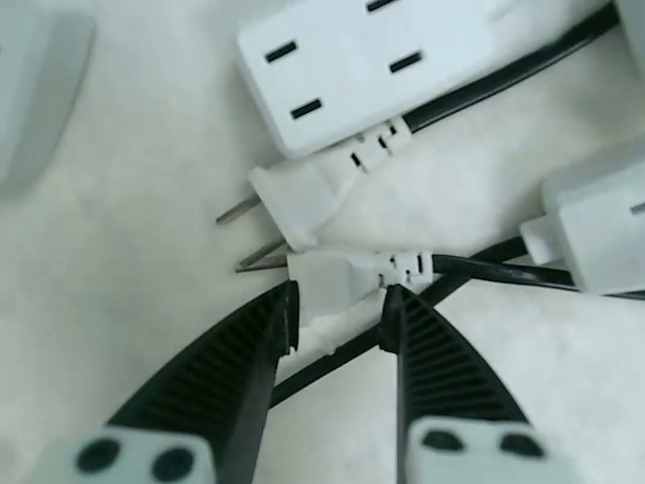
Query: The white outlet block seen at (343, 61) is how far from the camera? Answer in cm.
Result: 11.5
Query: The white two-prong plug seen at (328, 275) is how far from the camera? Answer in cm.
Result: 13.9
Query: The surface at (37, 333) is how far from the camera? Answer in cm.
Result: 16.5
